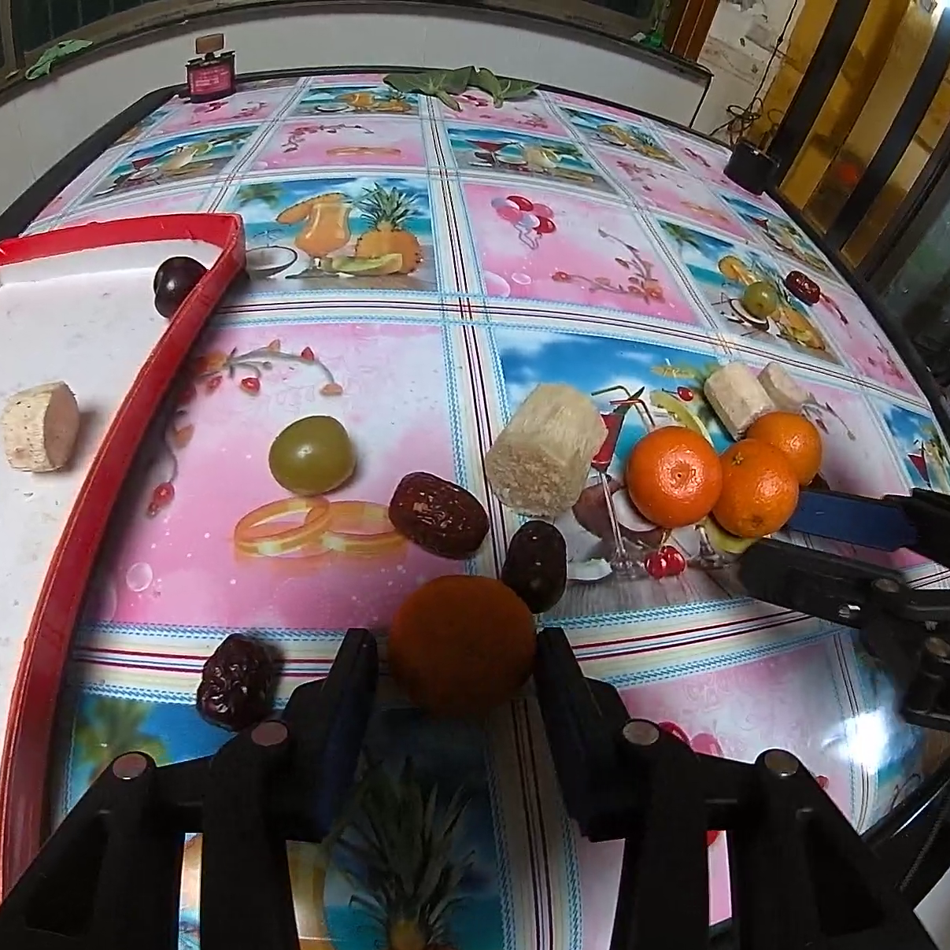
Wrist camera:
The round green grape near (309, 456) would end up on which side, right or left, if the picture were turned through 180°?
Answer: right
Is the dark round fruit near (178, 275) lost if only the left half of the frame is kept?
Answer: no
